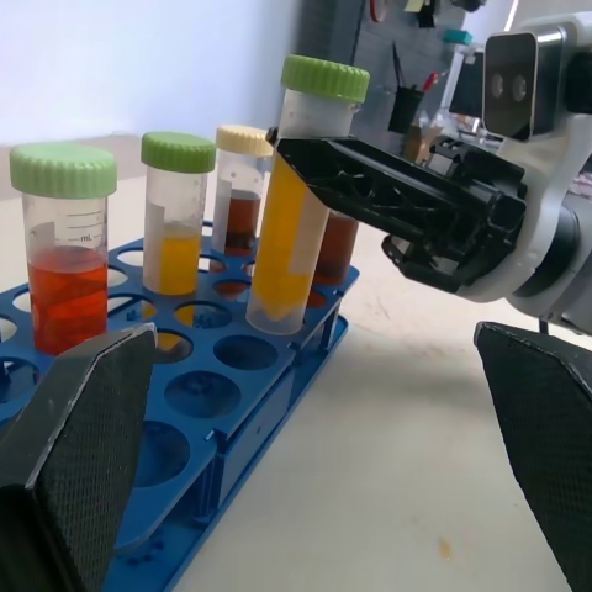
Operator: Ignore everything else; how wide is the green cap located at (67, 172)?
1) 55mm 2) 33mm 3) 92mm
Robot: 2)
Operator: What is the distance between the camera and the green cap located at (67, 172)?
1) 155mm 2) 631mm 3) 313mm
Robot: 1)
